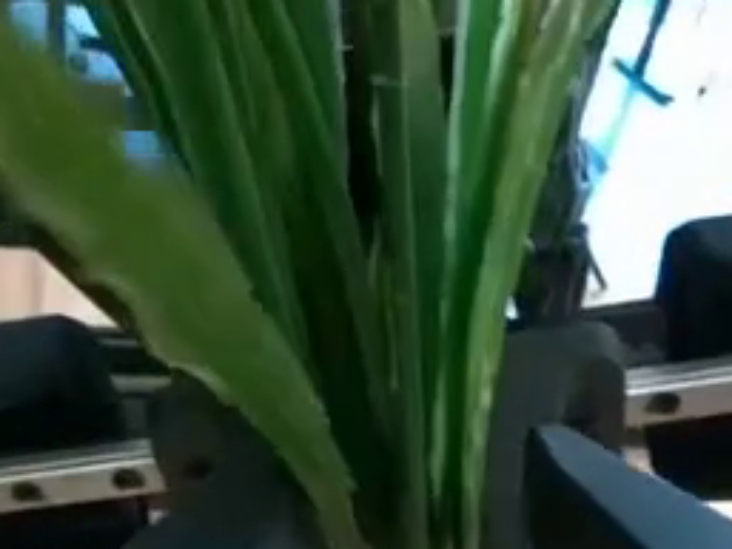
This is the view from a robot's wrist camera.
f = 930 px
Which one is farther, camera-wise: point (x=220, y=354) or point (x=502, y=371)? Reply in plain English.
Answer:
Of point (x=220, y=354) and point (x=502, y=371), the one sitting further away is point (x=502, y=371).
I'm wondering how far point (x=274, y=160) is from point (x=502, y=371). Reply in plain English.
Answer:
In the real scene, point (x=502, y=371) and point (x=274, y=160) are separated by 55 mm, point to point.
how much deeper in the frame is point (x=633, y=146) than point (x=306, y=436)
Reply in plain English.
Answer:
The additional distance from the camera to point (x=633, y=146), beyond point (x=306, y=436), is 3499 mm.
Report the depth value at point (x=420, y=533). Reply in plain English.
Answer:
The camera sees point (x=420, y=533) at a depth of 119 mm.
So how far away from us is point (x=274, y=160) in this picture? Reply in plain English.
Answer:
The distance between the lens and point (x=274, y=160) is 110 mm.
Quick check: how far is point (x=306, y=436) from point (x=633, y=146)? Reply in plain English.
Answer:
Straight-line distance, point (x=306, y=436) to point (x=633, y=146): 3685 mm.
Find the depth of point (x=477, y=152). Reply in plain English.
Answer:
Point (x=477, y=152) lies at roughly 117 mm from the camera.
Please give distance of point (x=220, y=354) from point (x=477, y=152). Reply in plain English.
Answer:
As the crow flies, point (x=220, y=354) to point (x=477, y=152) is 41 mm.
